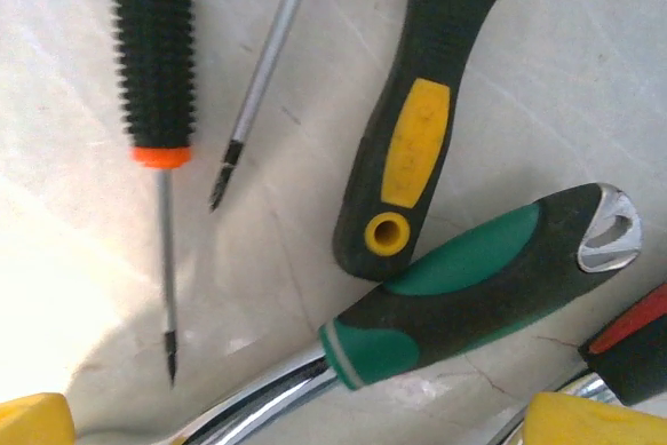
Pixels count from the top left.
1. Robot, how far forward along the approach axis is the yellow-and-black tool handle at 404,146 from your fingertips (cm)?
About 1.2 cm.
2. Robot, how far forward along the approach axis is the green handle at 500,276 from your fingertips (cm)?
About 0.5 cm.
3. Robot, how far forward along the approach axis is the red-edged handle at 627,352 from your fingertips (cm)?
About 0.8 cm.
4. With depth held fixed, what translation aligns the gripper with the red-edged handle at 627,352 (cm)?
7.1 cm to the right, 1.0 cm up.
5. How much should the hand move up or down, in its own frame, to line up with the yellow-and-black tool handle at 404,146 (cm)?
5.3 cm up.
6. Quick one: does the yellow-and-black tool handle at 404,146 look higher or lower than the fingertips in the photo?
Higher.
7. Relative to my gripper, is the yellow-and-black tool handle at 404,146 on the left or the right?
Right.
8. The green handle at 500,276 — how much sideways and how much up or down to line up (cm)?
3.8 cm to the right, 3.1 cm up.
